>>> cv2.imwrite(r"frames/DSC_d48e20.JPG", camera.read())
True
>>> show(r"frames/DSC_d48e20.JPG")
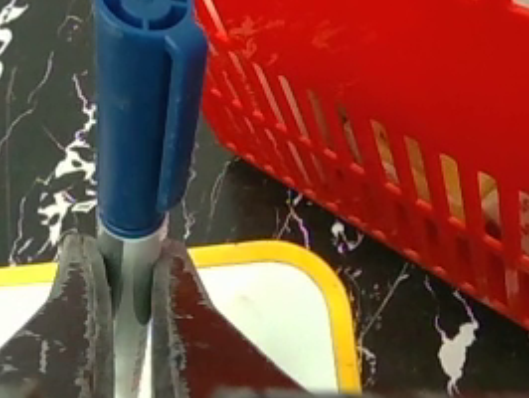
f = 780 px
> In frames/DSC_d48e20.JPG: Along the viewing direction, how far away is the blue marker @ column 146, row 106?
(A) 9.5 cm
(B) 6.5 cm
(A) 9.5 cm
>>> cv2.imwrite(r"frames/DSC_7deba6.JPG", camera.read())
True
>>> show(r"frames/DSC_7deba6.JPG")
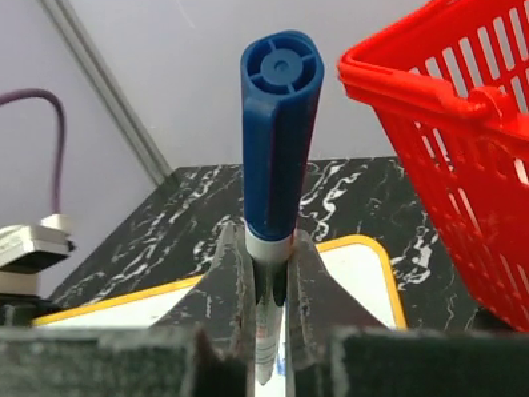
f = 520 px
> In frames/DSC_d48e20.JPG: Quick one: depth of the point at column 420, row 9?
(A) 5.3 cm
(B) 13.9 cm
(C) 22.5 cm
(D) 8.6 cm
(C) 22.5 cm
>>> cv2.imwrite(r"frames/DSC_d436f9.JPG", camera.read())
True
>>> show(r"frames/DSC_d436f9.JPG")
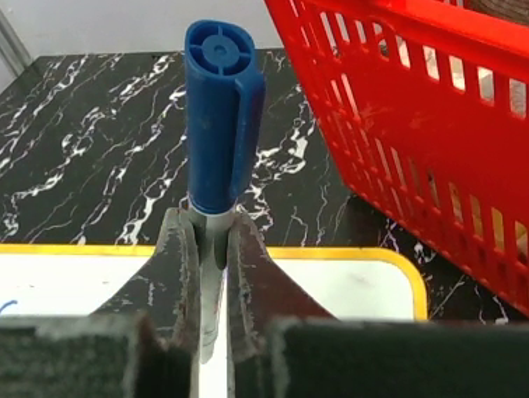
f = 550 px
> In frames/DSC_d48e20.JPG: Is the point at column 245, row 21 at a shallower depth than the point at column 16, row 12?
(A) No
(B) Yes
(B) Yes
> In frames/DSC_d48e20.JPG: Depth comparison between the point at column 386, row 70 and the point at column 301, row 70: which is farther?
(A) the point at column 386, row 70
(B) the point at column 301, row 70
(B) the point at column 301, row 70
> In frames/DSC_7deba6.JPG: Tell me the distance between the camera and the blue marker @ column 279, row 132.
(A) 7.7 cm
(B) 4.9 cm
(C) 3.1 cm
(A) 7.7 cm
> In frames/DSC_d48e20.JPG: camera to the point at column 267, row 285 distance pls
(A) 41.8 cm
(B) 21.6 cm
(B) 21.6 cm
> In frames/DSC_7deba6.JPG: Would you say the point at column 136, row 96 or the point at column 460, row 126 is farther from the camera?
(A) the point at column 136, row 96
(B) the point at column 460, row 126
(A) the point at column 136, row 96
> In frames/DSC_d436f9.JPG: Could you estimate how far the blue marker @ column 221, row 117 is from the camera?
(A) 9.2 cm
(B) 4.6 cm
(A) 9.2 cm
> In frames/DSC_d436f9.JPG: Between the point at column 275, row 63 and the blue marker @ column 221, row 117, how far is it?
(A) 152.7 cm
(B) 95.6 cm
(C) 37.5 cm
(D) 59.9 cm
(D) 59.9 cm
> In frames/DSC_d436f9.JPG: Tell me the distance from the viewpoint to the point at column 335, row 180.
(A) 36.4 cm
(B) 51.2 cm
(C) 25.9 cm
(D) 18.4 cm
(B) 51.2 cm
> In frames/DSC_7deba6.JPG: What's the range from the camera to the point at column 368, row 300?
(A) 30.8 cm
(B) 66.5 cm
(A) 30.8 cm
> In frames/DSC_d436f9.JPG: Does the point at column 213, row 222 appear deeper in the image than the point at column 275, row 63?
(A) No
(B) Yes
(A) No
